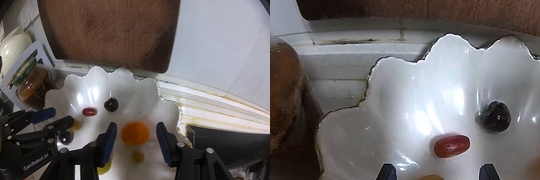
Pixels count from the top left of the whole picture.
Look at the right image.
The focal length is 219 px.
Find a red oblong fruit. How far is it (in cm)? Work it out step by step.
Position in the image: (452, 146)
Opposite edges: (433, 149), (470, 141)
Size in the image = sqrt((470 - 433)^2 + (149 - 141)^2) = 38 px
Physical size ≈ 3.3 cm
Depth = focal length * physical size / size in the image = 219 * 3.3 / 38 = 19.0 cm
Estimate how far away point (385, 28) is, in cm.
20.1
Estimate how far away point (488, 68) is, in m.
0.20
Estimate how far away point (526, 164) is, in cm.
19.3
